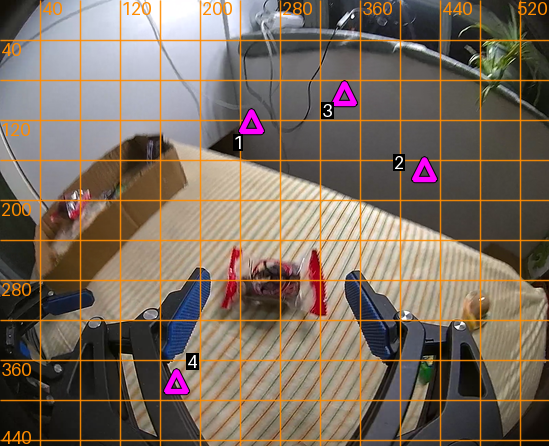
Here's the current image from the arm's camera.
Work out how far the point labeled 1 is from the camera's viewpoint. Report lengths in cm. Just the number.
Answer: 63.9
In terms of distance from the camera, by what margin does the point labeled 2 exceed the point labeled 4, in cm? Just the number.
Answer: 31.6
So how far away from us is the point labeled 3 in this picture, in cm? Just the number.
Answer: 42.8
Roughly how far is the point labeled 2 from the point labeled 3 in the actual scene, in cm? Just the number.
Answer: 28.2
